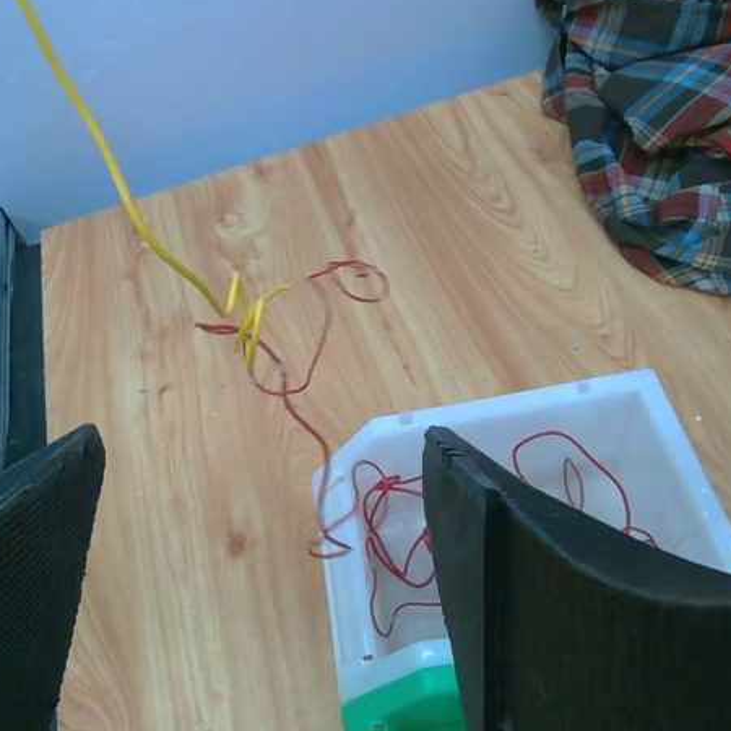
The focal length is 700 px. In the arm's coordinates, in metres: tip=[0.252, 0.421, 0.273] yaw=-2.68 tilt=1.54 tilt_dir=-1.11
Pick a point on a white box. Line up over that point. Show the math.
White box: pixel (611, 411)
Going straight down, the gripper lands at: (356, 685)
Gap right in the picture ≈ 0.135 m
Gap up in the picture ≈ 0.114 m
Picture right, in the arm's axes = (cos(yaw), sin(yaw)) = (cos(-2.68), sin(-2.68)) = (-0.895, -0.445)
Picture up, in the arm's axes = (-sin(yaw), cos(yaw)) = (0.445, -0.895)
Move = gap right × picture right + gap up × picture up = 0.135 × (-0.895, -0.445) + 0.114 × (0.445, -0.895) = (-0.070, -0.162) m
New position = tip + move = (0.252, 0.421) + (-0.070, -0.162) = (0.182, 0.259) m
Distance to move = √((-0.070)² + (-0.162)²) = 0.176 m
Lined up before the move (within 0.02 m)? 0.176 ≥ 0.02, so no
